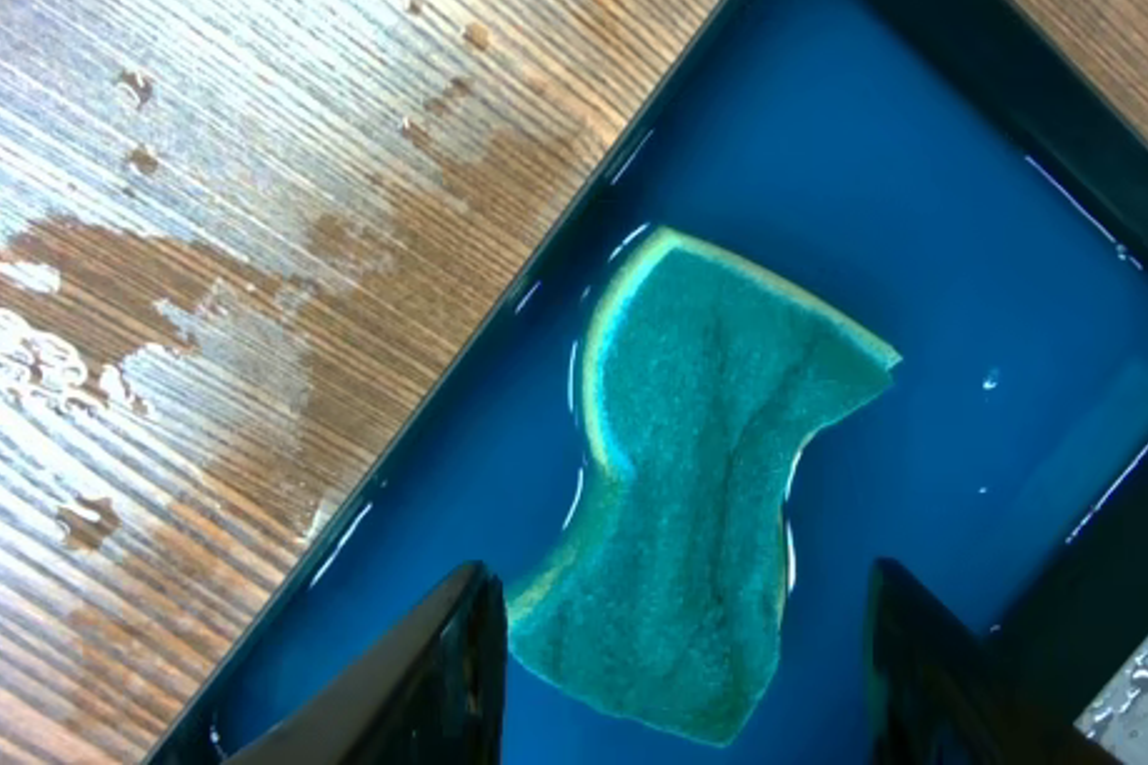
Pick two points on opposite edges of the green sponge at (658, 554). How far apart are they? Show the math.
Actual size ~ 11.6 cm
Opposite edges: (597, 709), (771, 273)
Size in pixels = sqrt((771 - 597)**2 + (709 - 273)**2) = 469 px
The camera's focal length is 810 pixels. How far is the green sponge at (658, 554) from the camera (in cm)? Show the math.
Depth = focal length * actual size / size in pixels = 810 * 11.6 / 469 = 20.0 cm
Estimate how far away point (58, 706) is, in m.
0.21
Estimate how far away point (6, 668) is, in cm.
20.4
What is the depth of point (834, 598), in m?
0.24
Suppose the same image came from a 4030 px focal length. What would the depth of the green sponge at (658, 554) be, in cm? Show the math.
Depth = focal length * actual size / size in pixels = 4030 * 11.6 / 469 = 99.7 cm
